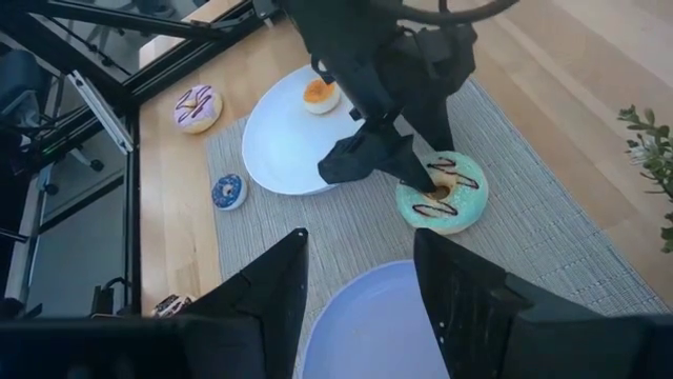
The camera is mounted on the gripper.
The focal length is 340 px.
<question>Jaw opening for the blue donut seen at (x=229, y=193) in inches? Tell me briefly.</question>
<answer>Probably around 1.8 in.</answer>
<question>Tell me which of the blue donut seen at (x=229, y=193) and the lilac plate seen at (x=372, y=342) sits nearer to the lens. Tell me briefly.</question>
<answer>The lilac plate.</answer>
